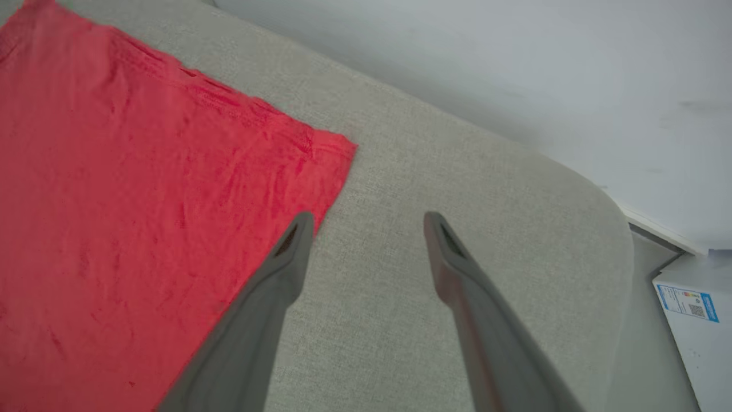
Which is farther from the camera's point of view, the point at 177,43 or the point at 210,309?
the point at 177,43

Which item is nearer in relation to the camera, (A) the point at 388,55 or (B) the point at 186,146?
(B) the point at 186,146

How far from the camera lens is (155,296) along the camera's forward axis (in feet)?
0.69

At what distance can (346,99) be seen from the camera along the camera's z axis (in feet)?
0.90

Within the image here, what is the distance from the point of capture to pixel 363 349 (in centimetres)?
23.0

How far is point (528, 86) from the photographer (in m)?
0.40

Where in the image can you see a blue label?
(686, 304)

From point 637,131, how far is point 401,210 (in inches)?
15.99

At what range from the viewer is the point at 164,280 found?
21.3cm

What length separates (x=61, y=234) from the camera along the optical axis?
20.7cm

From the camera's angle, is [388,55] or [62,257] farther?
[388,55]

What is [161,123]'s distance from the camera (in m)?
0.24

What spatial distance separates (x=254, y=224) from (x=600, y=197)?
37.7 cm

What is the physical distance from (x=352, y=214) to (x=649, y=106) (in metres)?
0.42

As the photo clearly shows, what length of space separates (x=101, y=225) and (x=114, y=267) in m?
0.04

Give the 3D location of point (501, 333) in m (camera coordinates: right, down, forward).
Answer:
(0.032, 0.030, 0.063)

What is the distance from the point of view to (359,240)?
244mm

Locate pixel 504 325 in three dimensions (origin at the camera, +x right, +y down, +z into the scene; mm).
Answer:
(33, 29, 65)
